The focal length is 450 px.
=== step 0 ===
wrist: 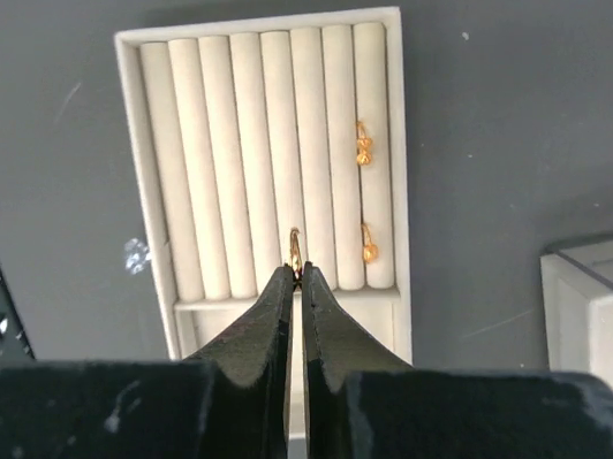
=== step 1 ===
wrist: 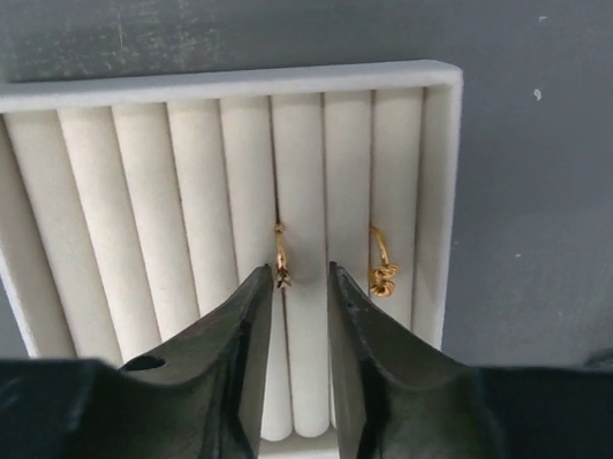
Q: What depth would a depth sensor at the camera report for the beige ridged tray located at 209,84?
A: 11.9 centimetres
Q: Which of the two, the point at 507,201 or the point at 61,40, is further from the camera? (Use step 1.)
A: the point at 507,201
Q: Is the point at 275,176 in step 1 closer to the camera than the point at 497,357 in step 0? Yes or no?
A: yes
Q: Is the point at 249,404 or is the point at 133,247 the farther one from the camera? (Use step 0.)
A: the point at 133,247
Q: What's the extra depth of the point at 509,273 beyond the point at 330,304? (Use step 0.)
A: 15.8 centimetres
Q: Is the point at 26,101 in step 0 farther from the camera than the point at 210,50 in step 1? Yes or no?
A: yes
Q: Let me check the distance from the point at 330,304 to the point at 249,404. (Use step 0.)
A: 6.4 centimetres
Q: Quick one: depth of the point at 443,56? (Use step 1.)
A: 14.5 centimetres
